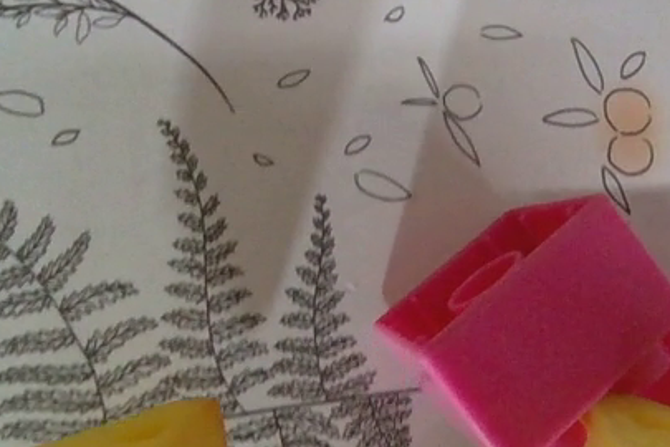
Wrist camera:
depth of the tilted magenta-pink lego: 7.7cm
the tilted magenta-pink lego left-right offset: 1.6cm to the right
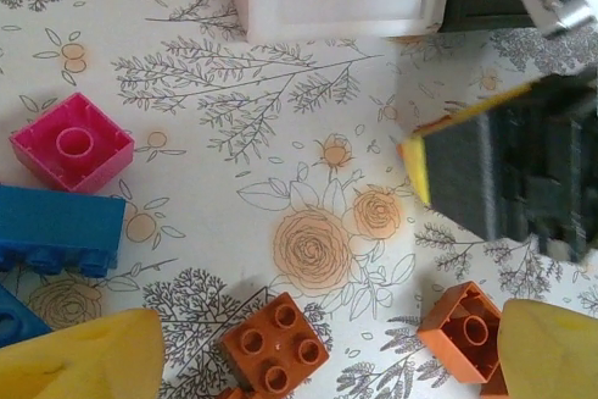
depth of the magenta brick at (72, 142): 18.8cm
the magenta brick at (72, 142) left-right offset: 10.1cm to the left
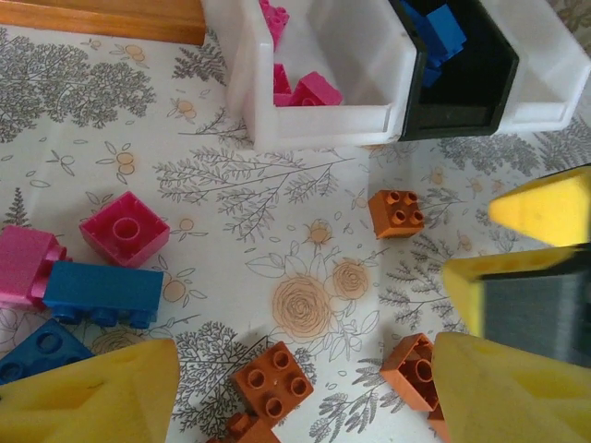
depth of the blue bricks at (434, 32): 32.1cm
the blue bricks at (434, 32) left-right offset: 11.9cm to the right
